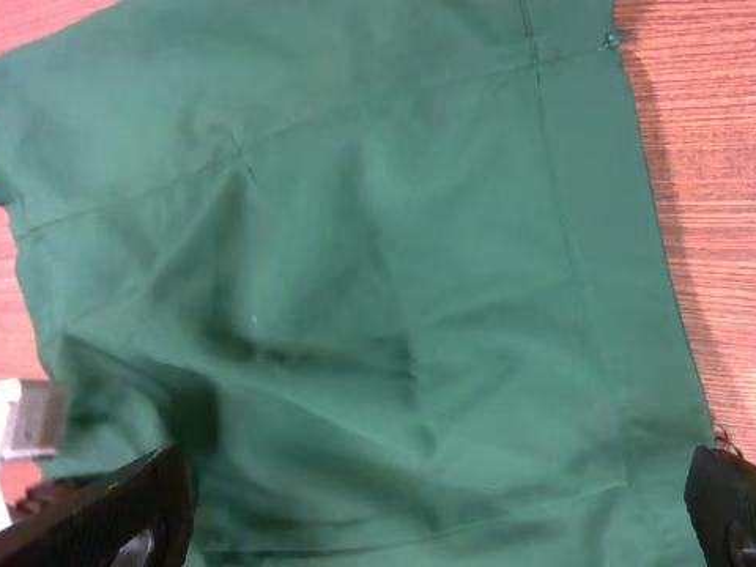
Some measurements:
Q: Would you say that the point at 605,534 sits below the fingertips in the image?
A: Yes.
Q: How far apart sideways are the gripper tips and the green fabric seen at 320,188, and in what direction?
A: Best guess: 3.1 in left.
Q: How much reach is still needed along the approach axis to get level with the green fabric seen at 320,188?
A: That'd be 8.6 in.
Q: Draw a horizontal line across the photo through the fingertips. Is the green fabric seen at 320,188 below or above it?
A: In the photo, the green fabric seen at 320,188 is above the fingertips.
